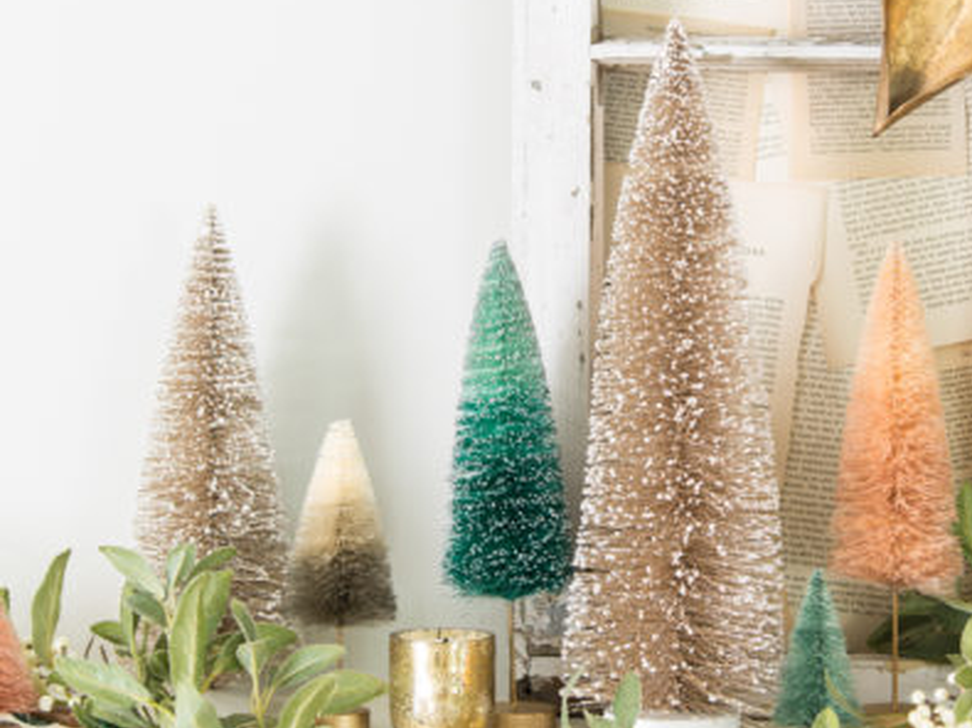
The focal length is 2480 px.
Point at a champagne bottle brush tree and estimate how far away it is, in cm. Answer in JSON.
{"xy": [677, 439], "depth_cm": 142.7}
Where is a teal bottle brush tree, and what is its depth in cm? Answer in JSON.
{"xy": [505, 473], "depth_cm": 146.4}
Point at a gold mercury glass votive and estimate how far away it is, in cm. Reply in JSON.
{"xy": [441, 687], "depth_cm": 142.7}
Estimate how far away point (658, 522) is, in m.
1.422
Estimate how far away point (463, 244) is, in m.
1.596
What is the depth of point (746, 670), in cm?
143.1
